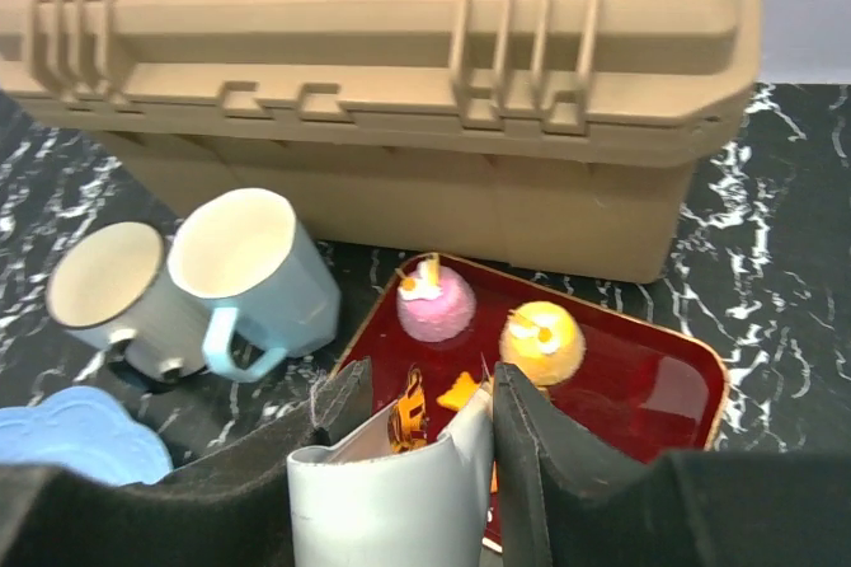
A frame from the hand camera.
Prompt: Looking at a see-through print of this image from behind, is the pink cake at (437,317) to the left or right of the white mug at (120,307)?
Response: Left.

Prompt: Which way should the camera turn, right or left, for the white mug at (120,307) to still be visible after whatever is at the centre of the current view has left the frame?
Response: Left.

Prompt: If this photo were rotated 90 degrees counterclockwise, would the light-blue mug at (247,265) be below or above the pink cake at (437,317)?
Response: Below.

Prompt: Viewed from the camera, which direction does the light-blue mug at (247,265) move if it trades places with the round yellow toy cake at (542,342): left or right?
Response: Right.

